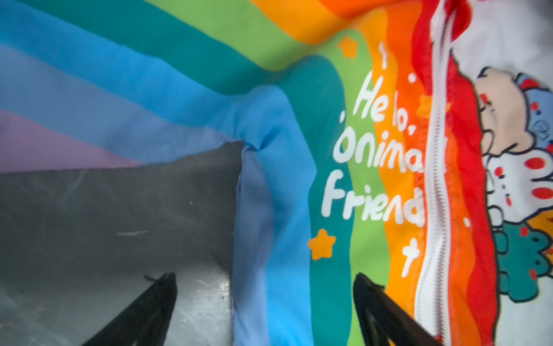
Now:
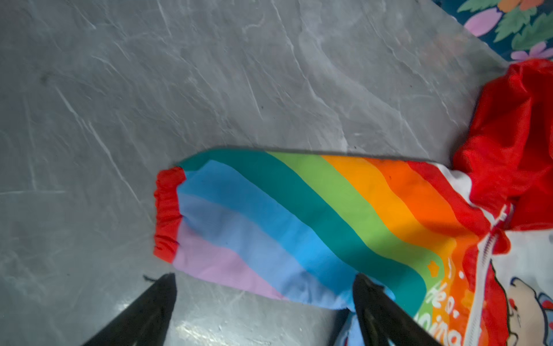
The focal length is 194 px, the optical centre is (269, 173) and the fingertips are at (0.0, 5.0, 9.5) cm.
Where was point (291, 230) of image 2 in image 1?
[123, 67]
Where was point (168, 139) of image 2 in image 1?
out of view
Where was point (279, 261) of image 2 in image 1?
[116, 114]
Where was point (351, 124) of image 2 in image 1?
out of view
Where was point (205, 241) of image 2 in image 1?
out of view
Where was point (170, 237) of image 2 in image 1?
out of view
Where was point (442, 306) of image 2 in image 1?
[388, 119]
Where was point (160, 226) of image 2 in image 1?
out of view
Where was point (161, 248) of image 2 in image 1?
out of view
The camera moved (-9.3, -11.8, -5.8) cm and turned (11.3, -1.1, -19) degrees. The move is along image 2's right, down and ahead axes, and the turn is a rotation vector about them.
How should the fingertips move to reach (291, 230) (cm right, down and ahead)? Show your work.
Match in image 1: (123, 67)
Lens distortion: small
With the camera's turn undone = (123, 67) rotated by (-11.3, 1.1, 19) degrees = (174, 77)
Parallax in y = 77 - 230 = -153 px
Pixels from centre = 77 - 173 = -96 px
Depth = (focal length * move down - pixels from centre * move ahead) / parallax = (194 * (-11.8) - (-96) * (-5.8)) / (-153) = (-2289.2 - 556.8) / (-153) = -2846 / (-153) = 18.6 cm
Right of the camera: about 2.1 cm
Down from the camera: about 5.2 cm
From the fingertips = (right, down, depth) - fingertips = (2.1, 5.2, 18.6) - (0.0, 5.0, 9.5) = (2.1, 0.2, 9.1) cm
Is that point where the fingertips would close? no
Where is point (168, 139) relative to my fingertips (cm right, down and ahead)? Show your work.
Match in image 1: out of view, so can't triangulate
Estimated depth: about 19.1 cm
Right of the camera: about -9.9 cm
Down from the camera: about -3.1 cm
From the fingertips = (right, down, depth) - fingertips = (-9.9, -3.1, 19.1) - (0.0, 5.0, 9.5) = (-9.9, -8.1, 9.6) cm
Is that point where the fingertips would close? no
